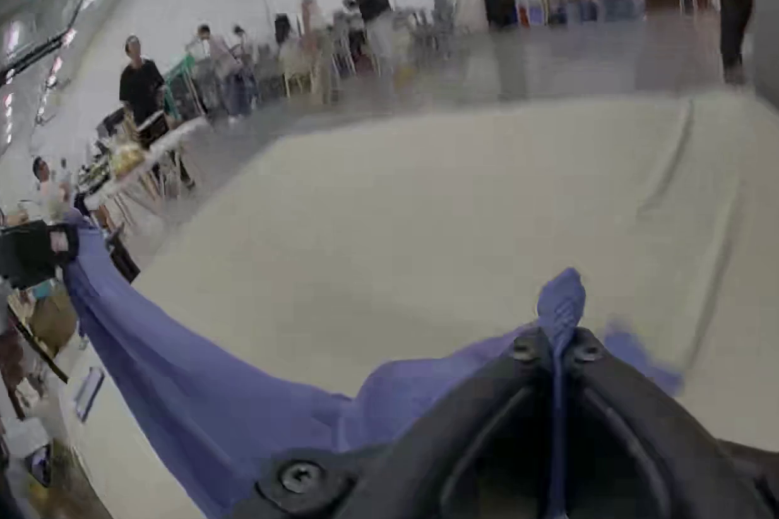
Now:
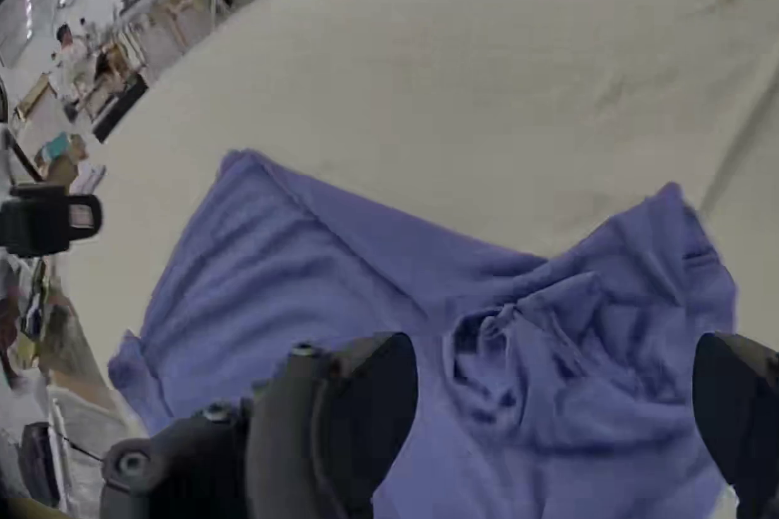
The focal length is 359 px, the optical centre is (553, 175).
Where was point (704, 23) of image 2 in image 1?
[637, 231]
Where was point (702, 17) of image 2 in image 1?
[635, 221]
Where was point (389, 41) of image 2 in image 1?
[342, 297]
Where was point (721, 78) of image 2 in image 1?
[653, 315]
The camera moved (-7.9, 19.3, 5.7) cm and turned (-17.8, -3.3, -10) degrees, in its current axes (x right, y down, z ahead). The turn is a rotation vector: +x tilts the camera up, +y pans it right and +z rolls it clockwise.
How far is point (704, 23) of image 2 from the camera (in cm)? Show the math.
In image 1: (637, 231)
Lens distortion: too large to triangulate
Depth ≈ 53.8 cm
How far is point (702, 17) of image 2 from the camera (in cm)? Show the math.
In image 1: (635, 221)
Lens distortion: too large to triangulate
Depth ≈ 55.5 cm
